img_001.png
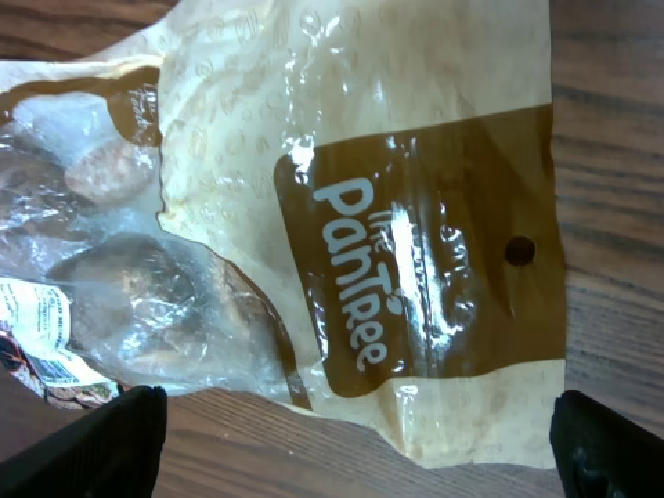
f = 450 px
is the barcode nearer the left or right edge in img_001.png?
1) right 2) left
2) left

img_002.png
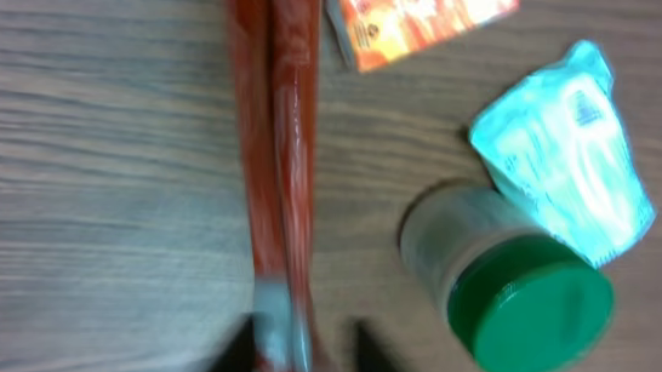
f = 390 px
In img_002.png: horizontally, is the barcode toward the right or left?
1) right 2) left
1) right

